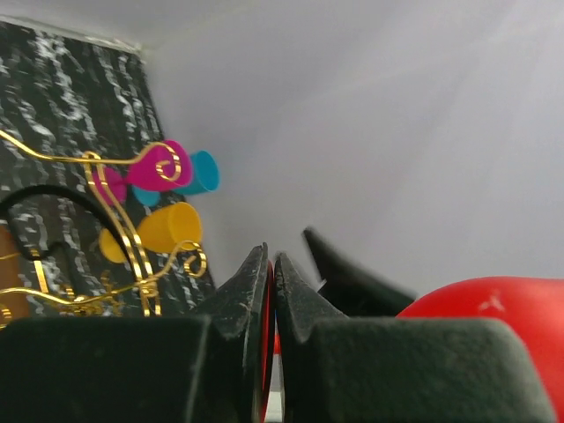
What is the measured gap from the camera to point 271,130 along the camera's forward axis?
80.6 centimetres

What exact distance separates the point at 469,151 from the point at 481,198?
98mm

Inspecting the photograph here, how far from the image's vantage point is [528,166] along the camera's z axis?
0.638 meters

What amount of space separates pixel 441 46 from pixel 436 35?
22 millimetres

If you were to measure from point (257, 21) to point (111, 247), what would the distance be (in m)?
0.577

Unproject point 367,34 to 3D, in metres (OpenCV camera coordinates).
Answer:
(0.184, -0.360, 0.689)

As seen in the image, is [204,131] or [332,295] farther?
[204,131]

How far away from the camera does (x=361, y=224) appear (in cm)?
78.0

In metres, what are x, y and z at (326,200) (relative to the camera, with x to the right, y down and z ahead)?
(0.117, -0.031, 0.797)

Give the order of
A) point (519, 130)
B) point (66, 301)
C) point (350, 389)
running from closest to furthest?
point (350, 389) → point (66, 301) → point (519, 130)

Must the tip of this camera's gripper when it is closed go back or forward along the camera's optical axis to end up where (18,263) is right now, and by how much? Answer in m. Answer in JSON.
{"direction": "forward", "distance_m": 0.334}

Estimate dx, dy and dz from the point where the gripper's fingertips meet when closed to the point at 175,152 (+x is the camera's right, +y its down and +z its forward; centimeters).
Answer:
(-17.5, -12.7, 46.1)

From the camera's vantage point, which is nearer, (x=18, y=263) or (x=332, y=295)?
(x=332, y=295)

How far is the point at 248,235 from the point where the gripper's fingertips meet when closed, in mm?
744

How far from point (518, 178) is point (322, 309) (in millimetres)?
728

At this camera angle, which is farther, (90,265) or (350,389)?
(90,265)

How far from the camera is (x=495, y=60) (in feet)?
2.019

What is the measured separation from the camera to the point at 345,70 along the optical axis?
2.369ft

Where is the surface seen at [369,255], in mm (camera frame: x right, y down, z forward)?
(215, 95, 790)

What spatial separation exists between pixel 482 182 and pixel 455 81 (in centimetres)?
20.2

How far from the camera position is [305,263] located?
850 millimetres

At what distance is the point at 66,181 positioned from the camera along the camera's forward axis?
22.89 inches

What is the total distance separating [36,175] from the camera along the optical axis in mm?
535

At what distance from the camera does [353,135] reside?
29.16 inches

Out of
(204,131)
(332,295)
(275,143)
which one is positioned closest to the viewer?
(332,295)

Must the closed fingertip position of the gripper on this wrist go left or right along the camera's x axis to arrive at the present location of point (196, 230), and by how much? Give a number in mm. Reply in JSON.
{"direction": "left", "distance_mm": 140}

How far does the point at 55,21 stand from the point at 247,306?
2.494 feet
